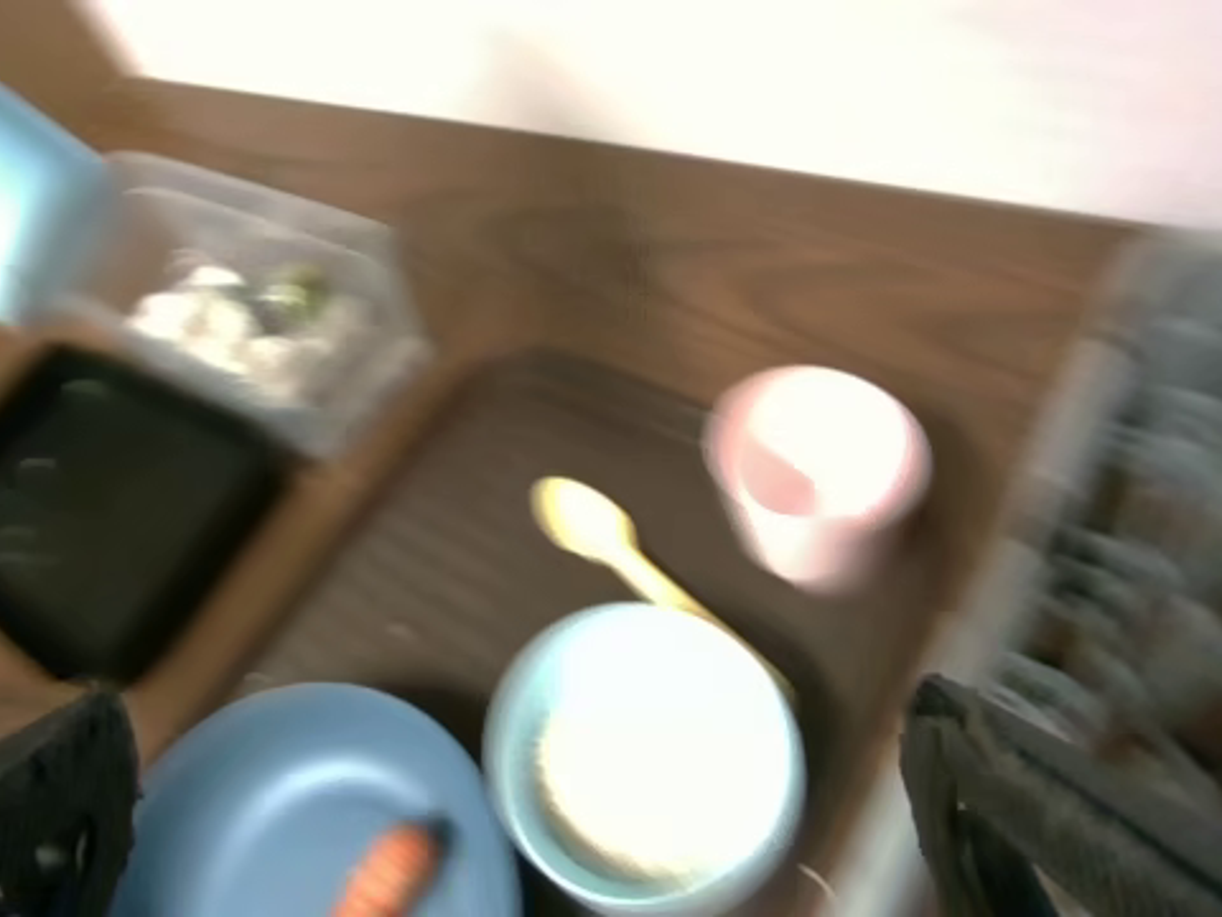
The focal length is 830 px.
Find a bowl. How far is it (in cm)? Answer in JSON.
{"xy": [625, 645], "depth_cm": 37.1}
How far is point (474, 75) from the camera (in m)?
0.657
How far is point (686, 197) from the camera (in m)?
0.573
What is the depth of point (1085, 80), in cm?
41.3
